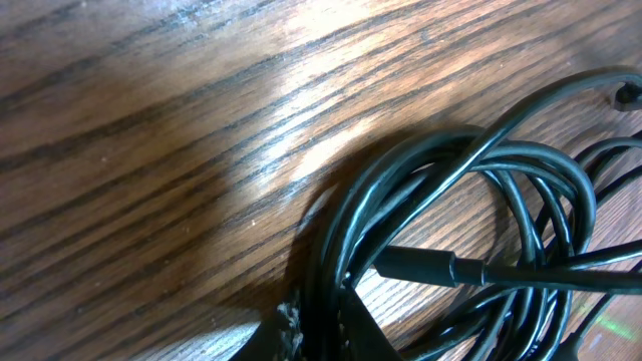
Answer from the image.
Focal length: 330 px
Range to the spot at 404,273?
Answer: Approx. 98mm.
Which one is more distant from the lens: the spot at 180,90 or the spot at 446,237?
Answer: The spot at 446,237.
Does the spot at 16,329 lie beyond 140mm of the camera? Return a boolean.
Answer: False
